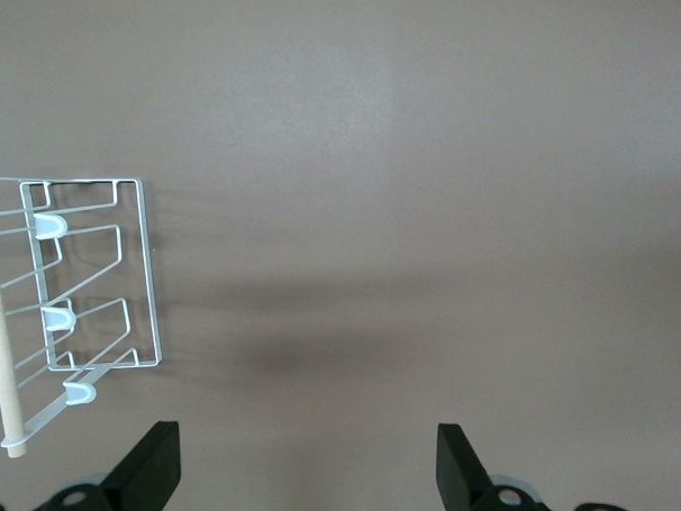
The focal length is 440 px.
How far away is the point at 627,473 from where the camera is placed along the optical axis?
590mm

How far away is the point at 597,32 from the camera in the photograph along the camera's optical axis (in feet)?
1.601

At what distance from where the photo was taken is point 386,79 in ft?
1.595

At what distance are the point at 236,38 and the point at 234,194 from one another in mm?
167

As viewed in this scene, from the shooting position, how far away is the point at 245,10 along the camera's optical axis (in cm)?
46.8

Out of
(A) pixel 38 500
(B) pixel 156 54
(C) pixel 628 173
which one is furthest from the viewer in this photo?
(A) pixel 38 500

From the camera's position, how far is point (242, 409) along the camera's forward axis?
548 millimetres

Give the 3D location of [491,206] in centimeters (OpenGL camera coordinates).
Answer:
(17.9, 5.8, -51.7)

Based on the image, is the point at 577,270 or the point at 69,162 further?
the point at 577,270

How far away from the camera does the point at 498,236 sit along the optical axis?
52.3 cm

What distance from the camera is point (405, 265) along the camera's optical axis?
524mm

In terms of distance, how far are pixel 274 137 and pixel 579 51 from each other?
355 mm

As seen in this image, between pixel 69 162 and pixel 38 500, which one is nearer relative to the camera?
pixel 69 162

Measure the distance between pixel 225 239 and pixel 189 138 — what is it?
0.392ft

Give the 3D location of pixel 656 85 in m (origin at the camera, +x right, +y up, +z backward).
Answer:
(0.362, 0.194, -0.501)

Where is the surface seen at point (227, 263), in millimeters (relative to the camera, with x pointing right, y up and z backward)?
(-133, -10, -514)

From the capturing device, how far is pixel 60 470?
55.3cm

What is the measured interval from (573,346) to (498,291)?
12.8cm

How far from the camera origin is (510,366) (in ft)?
1.818

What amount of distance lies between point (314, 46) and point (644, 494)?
0.731 m

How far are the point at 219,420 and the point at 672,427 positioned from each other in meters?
0.605

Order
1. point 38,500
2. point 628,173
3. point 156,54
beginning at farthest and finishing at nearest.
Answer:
point 38,500 → point 628,173 → point 156,54
